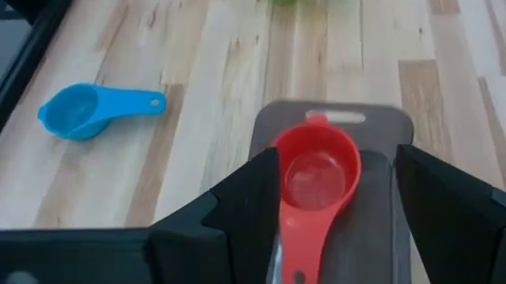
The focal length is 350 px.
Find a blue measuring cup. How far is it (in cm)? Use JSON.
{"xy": [78, 113], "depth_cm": 41.8}
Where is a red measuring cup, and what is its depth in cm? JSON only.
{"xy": [319, 161], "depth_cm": 35.5}
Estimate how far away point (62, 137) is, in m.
0.38
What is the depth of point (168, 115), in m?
0.42
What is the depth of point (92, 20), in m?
0.51
